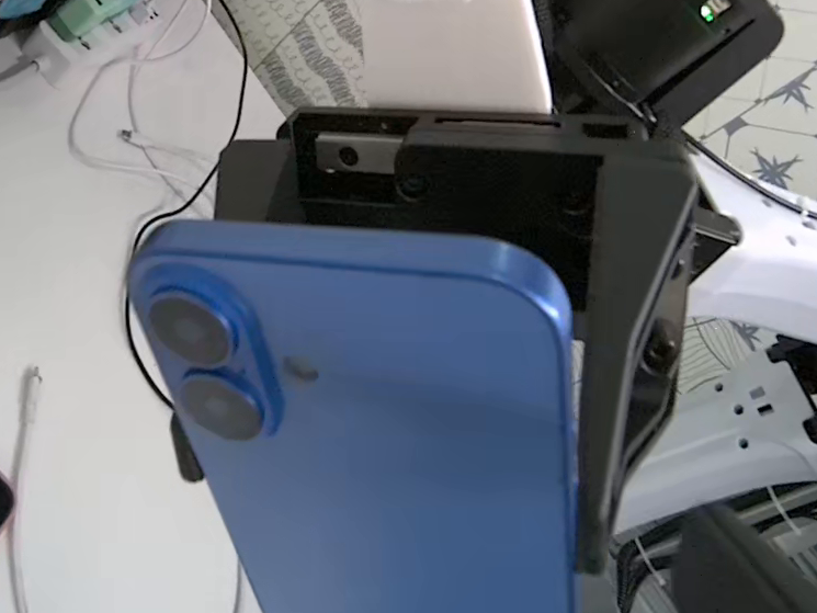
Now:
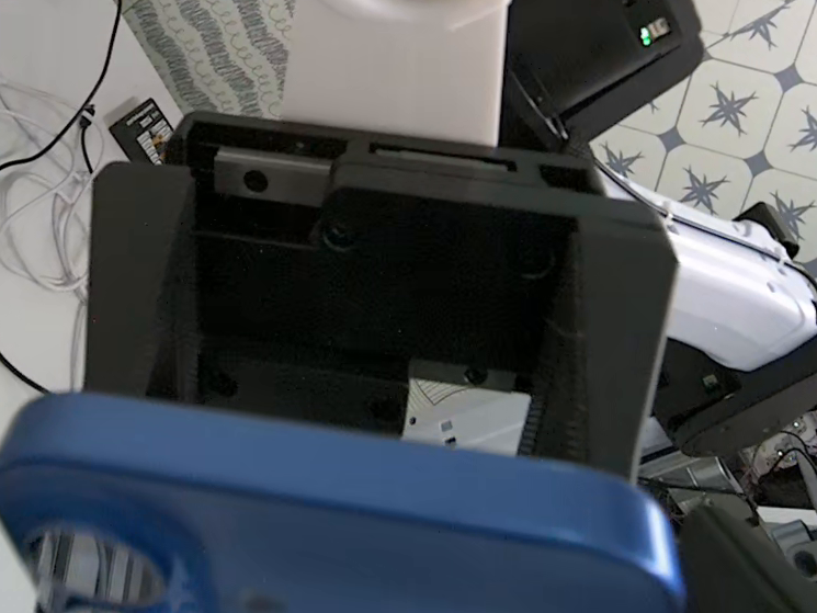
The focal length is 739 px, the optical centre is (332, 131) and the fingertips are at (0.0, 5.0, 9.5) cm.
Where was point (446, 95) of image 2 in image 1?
[494, 69]
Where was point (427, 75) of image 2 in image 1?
[473, 52]
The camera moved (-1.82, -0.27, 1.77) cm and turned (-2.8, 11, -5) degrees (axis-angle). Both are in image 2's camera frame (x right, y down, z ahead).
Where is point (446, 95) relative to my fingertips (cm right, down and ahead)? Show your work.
Same point in image 1: (494, 69)
Lens distortion: small
Corrected for the turn = (494, 69) rotated by (2.8, -11, 5) degrees = (356, 42)
Shift in x = 356 − 446 = -90 px
Pixels from centre = 356 − 332 = 24 px
Depth = (focal length × move right − pixels from centre × move ahead) ÷ shift = (739 × (-1.82) − 24 × 1.77) ÷ (-90) = (-1344.98 − 42.48) ÷ (-90) = -1387.46 ÷ (-90) = 15.4 cm
Right of the camera = (x − centre x) × depth ÷ focal length = (446 − 332) × 15.4 ÷ 739 = 2.4 cm
Down from the camera = (y − centre y) × depth ÷ focal length = (95 − 131) × 15.4 ÷ 739 = -0.8 cm
From the fingertips = (right, down, depth) − fingertips = (2.4, -0.8, 15.4) − (0.0, 5.0, 9.5) = (2.4, -5.8, 5.9) cm
Between the fingers? no
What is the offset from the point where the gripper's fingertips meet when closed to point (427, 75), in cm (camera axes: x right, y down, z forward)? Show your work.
Same point in image 1: (473, 52)
Lens distortion: small
Corrected for the turn = (473, 52) rotated by (2.8, -11, 5) degrees = (338, 23)
Shift in x = 338 − 427 = -89 px
Pixels from centre = 338 − 332 = 6 px
Depth = (focal length × move right − pixels from centre × move ahead) ÷ shift = (739 × (-1.82) − 6 × 1.77) ÷ (-89) = (-1344.98 − 10.62) ÷ (-89) = -1355.6 ÷ (-89) = 15.2 cm
Right of the camera = (x − centre x) × depth ÷ focal length = (427 − 332) × 15.2 ÷ 739 = 2.0 cm
Down from the camera = (y − centre y) × depth ÷ focal length = (75 − 131) × 15.2 ÷ 739 = -1.2 cm
From the fingertips = (right, down, depth) − fingertips = (2.0, -1.2, 15.2) − (0.0, 5.0, 9.5) = (2.0, -6.2, 5.7) cm
Between the fingers? no
